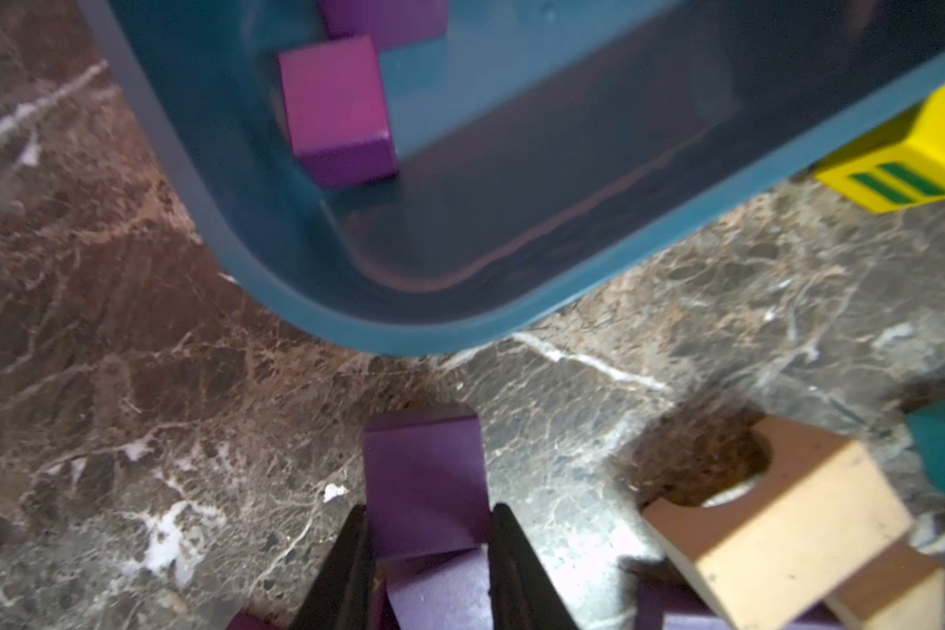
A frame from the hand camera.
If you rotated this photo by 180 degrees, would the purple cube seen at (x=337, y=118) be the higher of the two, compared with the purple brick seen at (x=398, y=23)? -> Yes.
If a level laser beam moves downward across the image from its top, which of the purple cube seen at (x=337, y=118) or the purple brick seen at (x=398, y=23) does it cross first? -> The purple brick.
